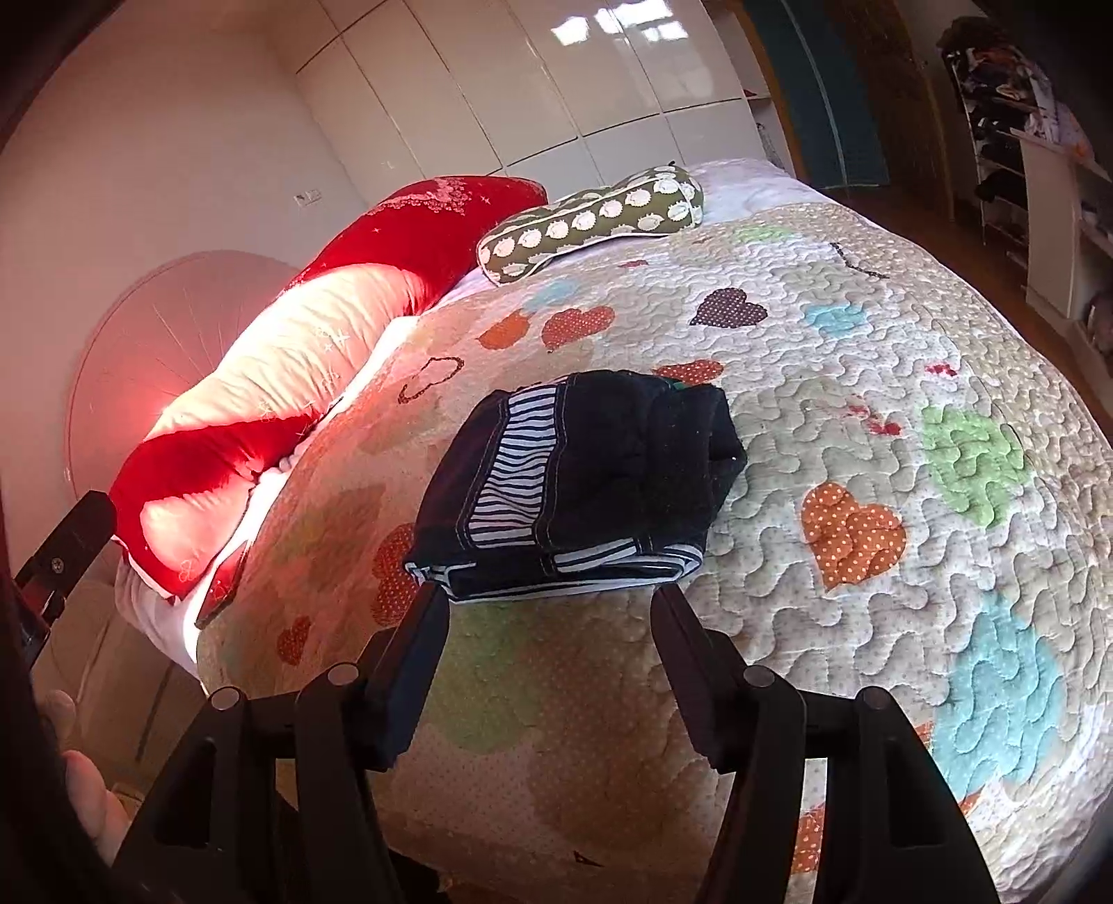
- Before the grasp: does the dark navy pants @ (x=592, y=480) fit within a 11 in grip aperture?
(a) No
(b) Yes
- b
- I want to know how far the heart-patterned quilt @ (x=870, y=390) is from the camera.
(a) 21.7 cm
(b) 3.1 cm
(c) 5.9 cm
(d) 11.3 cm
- a
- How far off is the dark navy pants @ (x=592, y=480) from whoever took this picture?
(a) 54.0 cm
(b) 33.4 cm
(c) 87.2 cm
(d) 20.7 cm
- d
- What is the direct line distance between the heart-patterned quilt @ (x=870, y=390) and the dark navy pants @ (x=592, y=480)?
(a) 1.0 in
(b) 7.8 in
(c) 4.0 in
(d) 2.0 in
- b
